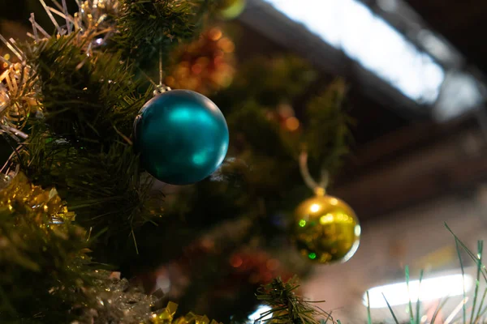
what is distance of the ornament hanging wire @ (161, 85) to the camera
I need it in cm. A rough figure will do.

38 cm

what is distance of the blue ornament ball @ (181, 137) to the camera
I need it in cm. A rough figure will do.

34 cm

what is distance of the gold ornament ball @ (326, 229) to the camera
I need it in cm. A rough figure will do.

50 cm

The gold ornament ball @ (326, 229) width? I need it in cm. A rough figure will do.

6 cm

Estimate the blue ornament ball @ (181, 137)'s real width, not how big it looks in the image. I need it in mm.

55 mm

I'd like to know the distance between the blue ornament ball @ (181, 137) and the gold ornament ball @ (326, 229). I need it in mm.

210 mm

